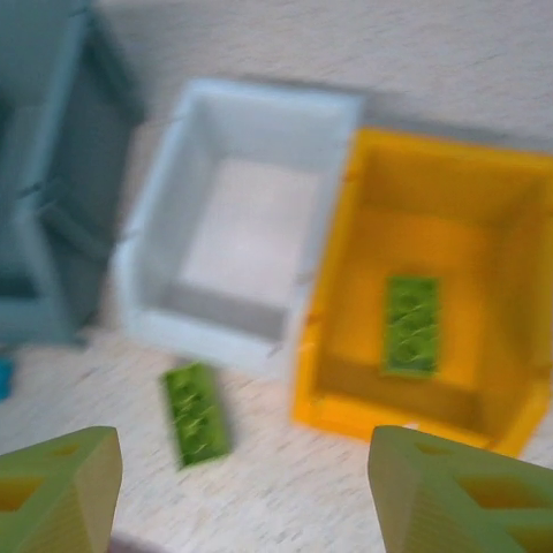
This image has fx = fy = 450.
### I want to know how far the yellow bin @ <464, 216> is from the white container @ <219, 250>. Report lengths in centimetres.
Close to 17.8 centimetres.

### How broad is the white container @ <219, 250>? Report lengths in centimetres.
About 11.9 centimetres, judging by the image.

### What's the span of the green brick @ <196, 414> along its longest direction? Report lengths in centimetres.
It comes to about 6.1 centimetres.

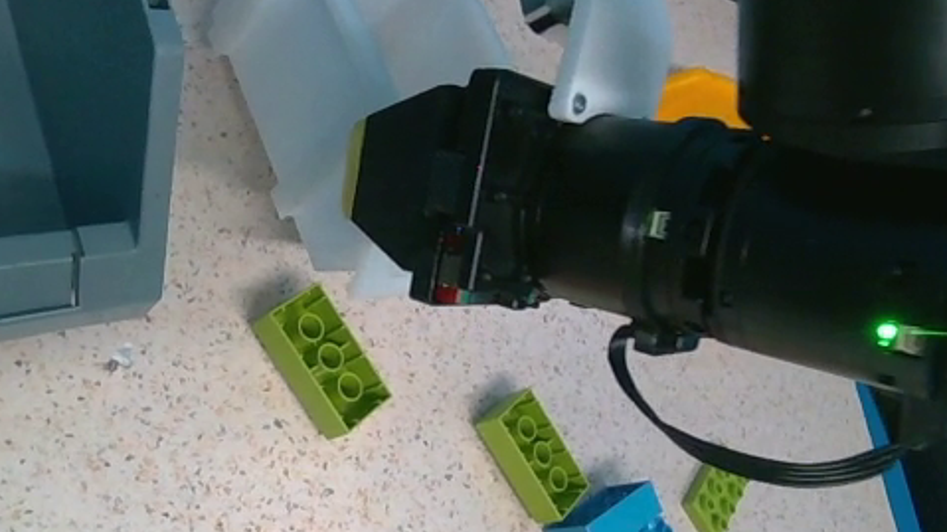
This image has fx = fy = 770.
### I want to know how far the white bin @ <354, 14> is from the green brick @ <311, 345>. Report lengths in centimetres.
Close to 14.3 centimetres.

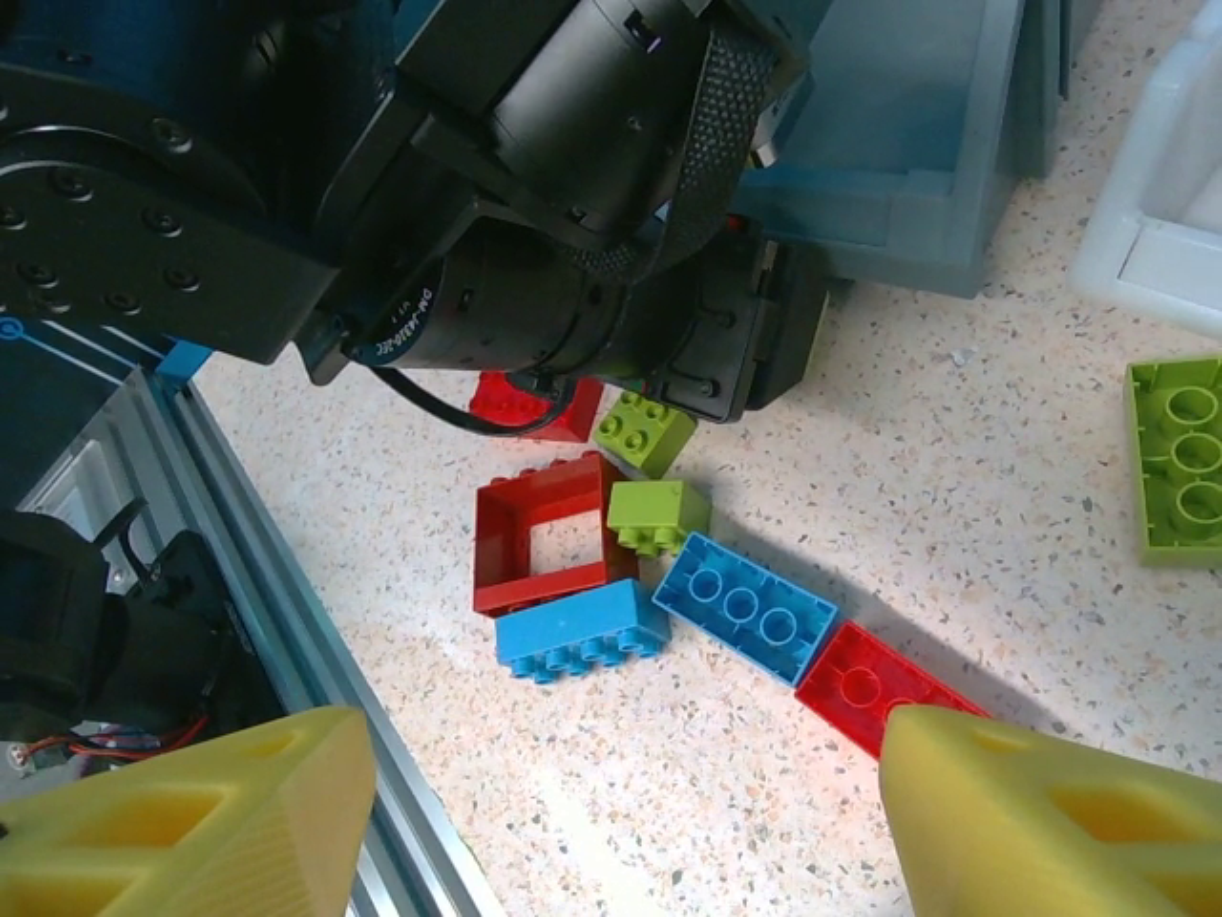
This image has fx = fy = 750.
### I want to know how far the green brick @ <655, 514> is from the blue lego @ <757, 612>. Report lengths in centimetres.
Close to 5.4 centimetres.

